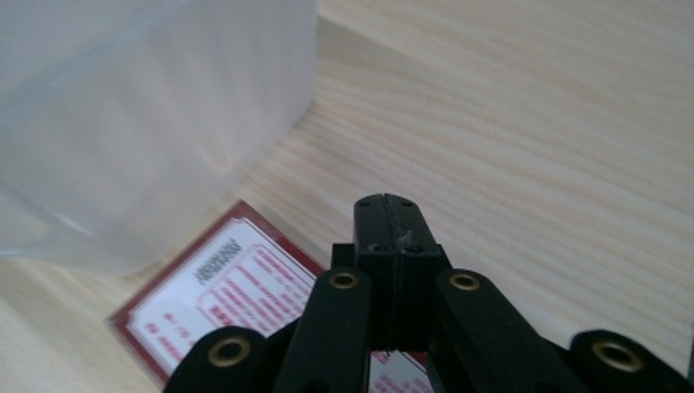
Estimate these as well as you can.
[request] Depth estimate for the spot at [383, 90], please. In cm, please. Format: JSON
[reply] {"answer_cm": 19.4}
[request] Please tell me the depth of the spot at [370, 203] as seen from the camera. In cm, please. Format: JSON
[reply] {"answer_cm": 11.3}
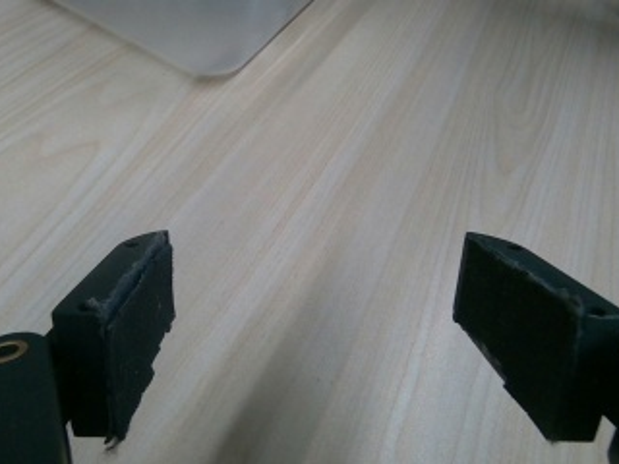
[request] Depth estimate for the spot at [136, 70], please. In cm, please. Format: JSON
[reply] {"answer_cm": 19.8}
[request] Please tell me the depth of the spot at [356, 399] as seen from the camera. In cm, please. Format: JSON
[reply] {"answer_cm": 14.2}
